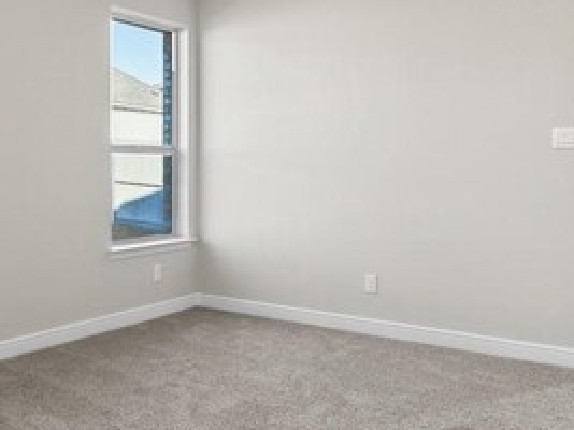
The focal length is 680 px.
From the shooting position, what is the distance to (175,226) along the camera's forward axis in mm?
5361

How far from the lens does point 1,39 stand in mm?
3735

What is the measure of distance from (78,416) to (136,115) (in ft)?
8.06

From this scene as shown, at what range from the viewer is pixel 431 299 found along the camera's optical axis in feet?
14.7

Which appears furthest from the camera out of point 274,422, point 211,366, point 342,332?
point 342,332

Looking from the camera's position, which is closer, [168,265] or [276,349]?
[276,349]

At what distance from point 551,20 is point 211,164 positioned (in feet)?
8.50

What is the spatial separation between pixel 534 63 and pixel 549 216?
879mm

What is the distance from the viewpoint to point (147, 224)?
16.9 ft

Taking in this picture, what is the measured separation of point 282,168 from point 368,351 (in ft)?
4.76

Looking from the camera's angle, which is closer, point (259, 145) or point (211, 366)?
point (211, 366)

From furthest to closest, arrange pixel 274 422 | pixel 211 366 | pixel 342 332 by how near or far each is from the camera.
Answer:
pixel 342 332, pixel 211 366, pixel 274 422

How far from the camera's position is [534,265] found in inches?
162

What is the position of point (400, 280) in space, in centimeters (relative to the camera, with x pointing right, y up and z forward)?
(72, -41, 456)

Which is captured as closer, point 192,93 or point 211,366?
point 211,366

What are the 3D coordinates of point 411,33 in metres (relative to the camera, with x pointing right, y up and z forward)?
(0.79, 1.17, 4.38)

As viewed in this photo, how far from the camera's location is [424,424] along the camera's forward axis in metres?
3.14

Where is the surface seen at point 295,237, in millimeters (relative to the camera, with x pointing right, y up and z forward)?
(47, -154, 4961)

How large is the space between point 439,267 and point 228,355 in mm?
1426

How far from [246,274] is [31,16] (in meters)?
2.43

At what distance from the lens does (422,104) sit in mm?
4380

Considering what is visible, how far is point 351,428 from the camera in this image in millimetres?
3063

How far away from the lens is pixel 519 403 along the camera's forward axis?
11.3 ft
